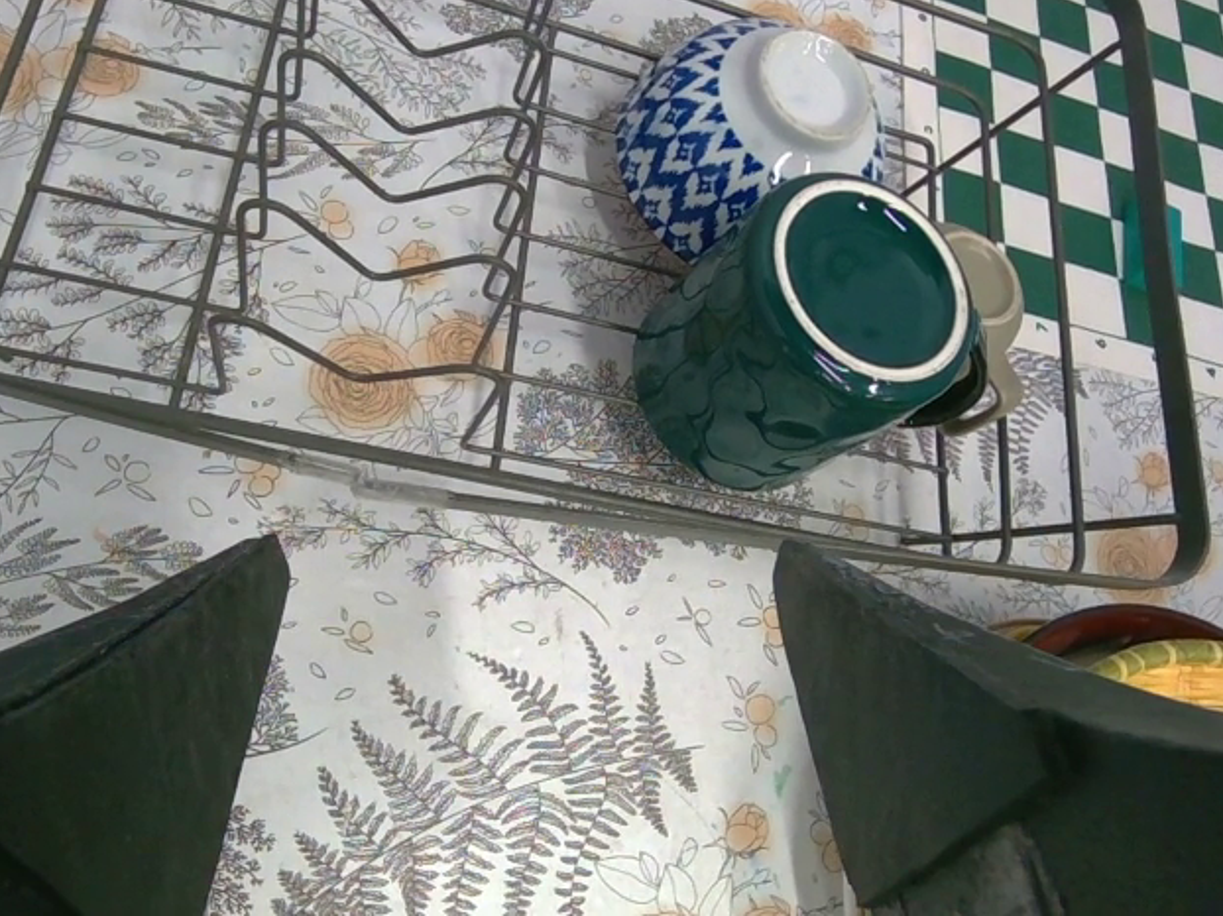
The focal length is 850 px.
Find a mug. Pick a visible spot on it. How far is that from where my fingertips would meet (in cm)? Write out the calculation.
Where the fingertips would meet: at (522, 560), depth ≈ 14.9 cm
Mug: at (811, 335), depth ≈ 24.4 cm
Ahead = object depth - fingertip depth = 24.4 - 14.9 = 9.5 cm
Right of the fingertips ≈ 8.2 cm
Down from the fingertips ≈ -5.3 cm
Straight-line distance = sqrt(ahead^2 + right^2 + down^2) = sqrt(9.5^2 + 8.2^2 + (-5.3)^2) = 13.6 cm
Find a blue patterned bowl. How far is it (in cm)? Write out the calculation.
Position in the image: (748, 114)
Edges: (621, 177), (864, 75)
Size in the image = sqrt((864 - 621)^2 + (177 - 75)^2) = 264 px
Physical size ≈ 9.9 cm
Depth = focal length * physical size / size in the image = 850 * 9.9 / 264 = 31.9 cm
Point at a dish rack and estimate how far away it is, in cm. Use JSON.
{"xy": [575, 468], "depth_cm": 33.2}
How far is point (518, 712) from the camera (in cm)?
30.3
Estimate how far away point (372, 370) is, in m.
0.322
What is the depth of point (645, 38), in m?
0.403
